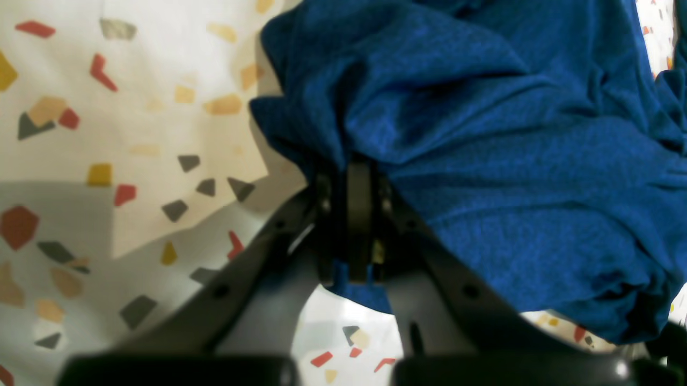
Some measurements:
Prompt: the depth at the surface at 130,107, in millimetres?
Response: about 101 mm

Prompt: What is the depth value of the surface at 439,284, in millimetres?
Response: about 66 mm

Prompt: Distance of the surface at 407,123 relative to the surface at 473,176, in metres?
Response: about 0.044 m

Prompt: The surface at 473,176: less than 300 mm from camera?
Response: yes

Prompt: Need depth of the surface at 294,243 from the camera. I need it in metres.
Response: about 0.082 m

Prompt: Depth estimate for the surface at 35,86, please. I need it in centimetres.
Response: about 9.1 cm

